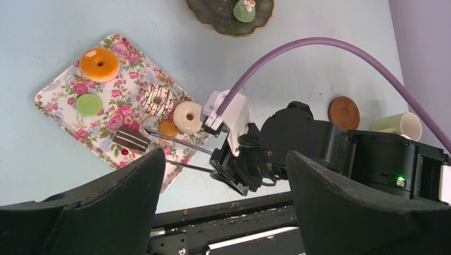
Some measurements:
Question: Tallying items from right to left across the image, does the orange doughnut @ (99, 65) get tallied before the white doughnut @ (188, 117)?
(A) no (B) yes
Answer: (A)

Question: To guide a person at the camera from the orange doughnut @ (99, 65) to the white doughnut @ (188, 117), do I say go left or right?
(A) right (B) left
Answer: (A)

